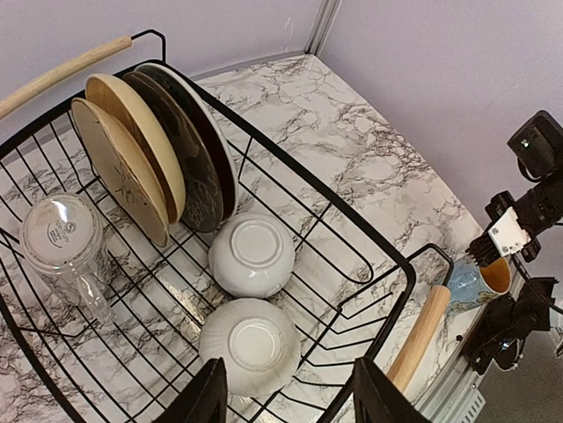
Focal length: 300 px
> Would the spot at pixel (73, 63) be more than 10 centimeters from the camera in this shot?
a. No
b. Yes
b. Yes
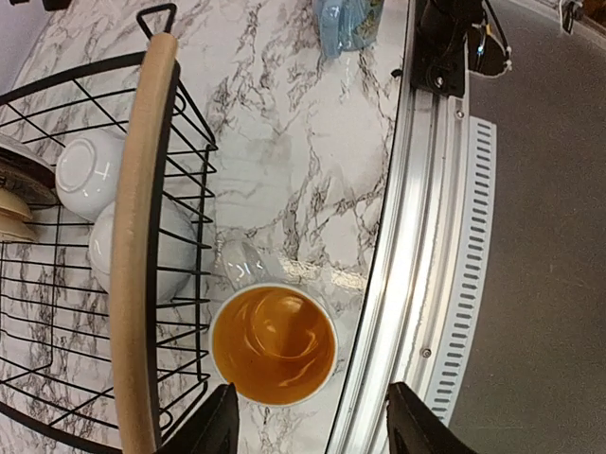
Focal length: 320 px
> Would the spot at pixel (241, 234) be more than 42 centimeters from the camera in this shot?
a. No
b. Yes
a. No
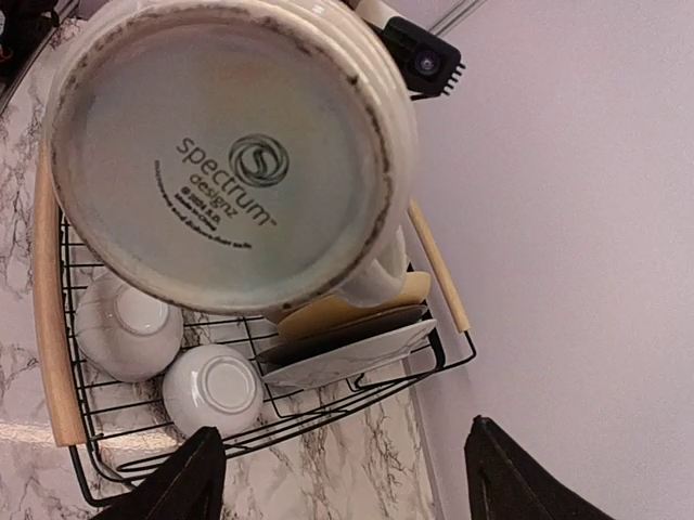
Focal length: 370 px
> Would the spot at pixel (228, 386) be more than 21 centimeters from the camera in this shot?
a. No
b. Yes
b. Yes
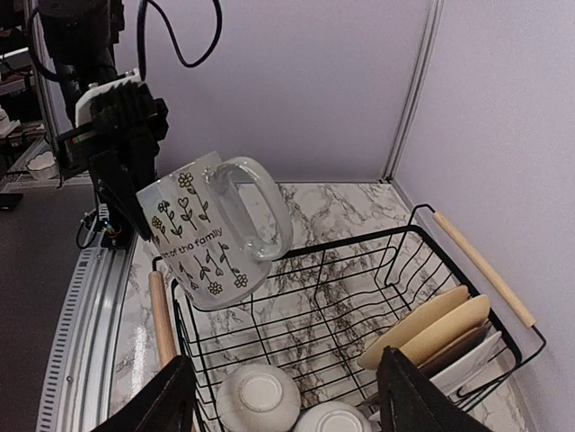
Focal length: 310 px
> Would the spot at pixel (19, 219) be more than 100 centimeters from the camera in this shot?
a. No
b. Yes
a. No
